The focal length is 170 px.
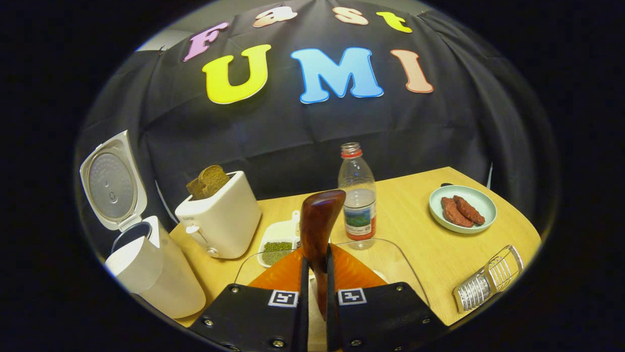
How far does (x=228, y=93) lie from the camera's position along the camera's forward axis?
556 millimetres

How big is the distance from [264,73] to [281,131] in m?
0.318

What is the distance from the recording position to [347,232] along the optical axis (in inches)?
11.90

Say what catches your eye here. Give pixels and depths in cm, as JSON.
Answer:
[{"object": "table", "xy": [425, 246], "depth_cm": 24.0}, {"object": "wooden spoon", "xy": [319, 220], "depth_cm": 8.9}]

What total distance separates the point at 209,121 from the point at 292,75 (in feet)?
1.438

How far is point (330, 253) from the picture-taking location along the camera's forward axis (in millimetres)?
114

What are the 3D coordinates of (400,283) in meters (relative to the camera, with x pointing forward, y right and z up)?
(0.058, 0.048, -0.066)

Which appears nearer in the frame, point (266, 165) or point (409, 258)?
point (409, 258)

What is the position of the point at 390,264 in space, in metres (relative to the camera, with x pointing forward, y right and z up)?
(0.234, 0.147, -0.190)

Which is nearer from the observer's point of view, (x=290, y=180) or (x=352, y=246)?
(x=352, y=246)

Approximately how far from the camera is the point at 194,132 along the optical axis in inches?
23.40

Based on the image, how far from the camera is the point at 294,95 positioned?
0.597 m

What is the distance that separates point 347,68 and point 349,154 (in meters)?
0.590

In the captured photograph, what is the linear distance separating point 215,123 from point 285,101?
1.103 feet

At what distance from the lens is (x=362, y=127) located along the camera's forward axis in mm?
636

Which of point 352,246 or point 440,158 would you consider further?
point 440,158

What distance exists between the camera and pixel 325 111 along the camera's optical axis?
2.034ft

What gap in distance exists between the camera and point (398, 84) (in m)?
0.550
